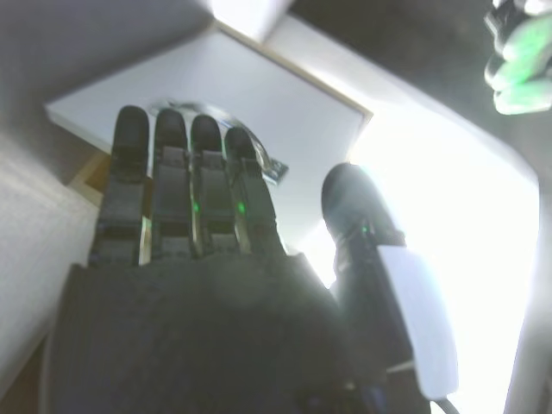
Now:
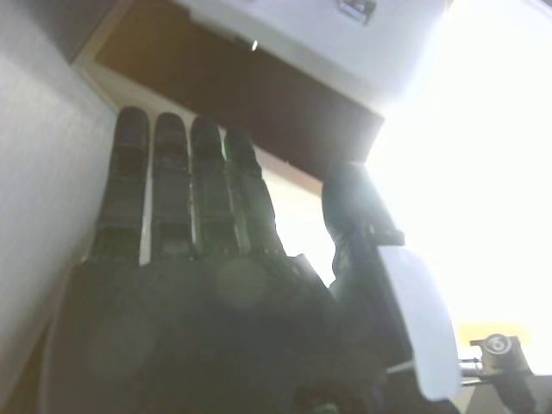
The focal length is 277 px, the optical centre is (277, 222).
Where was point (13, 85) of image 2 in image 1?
[24, 206]
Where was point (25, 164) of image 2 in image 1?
[21, 257]
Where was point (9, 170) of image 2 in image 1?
[9, 264]
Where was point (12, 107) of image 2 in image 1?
[20, 220]
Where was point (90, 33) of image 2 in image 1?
[87, 161]
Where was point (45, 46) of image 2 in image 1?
[51, 176]
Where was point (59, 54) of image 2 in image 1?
[61, 179]
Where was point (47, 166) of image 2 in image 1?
[37, 256]
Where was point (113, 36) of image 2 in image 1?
[104, 165]
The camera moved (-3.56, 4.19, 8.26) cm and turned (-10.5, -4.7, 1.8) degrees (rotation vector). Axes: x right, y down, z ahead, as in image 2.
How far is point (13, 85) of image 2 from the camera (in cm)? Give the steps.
In image 1: (24, 206)
Lens distortion: too large to triangulate
Depth by eye ~ 18.2 cm
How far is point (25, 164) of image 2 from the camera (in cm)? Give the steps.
In image 1: (21, 257)
Lens distortion: too large to triangulate
Depth by eye ~ 22.2 cm
